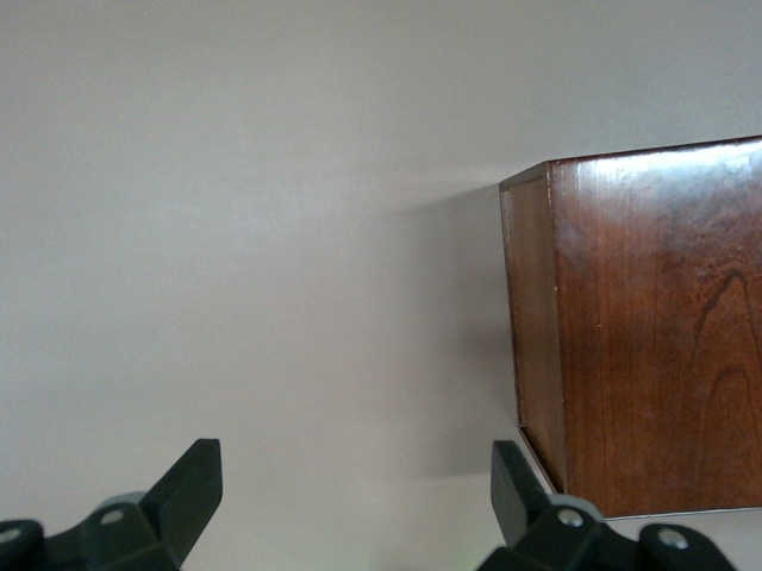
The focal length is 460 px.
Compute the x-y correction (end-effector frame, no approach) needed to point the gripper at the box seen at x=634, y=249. right 230 mm / up 77 mm
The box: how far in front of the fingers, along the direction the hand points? 250 mm
